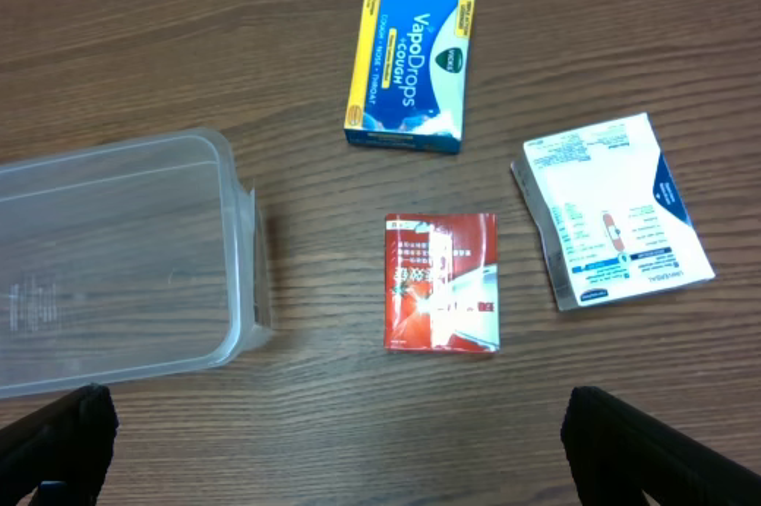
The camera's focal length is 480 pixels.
(1) The red box seen at [439, 281] needs to end up where the blue box seen at [410, 70] is; how far left/right, up/down and forward/back should it go by the camera's axes?
Options: left: 0.5 inches, then up: 5.7 inches, then forward: 1.4 inches | left: 0.5 inches, then down: 5.7 inches, then forward: 1.4 inches
Solution: left: 0.5 inches, then up: 5.7 inches, then forward: 1.4 inches
(2) Is the red box seen at [439, 281] narrow enough to fit in a gripper that opens to 1 inch?
Options: No | Yes
Solution: No
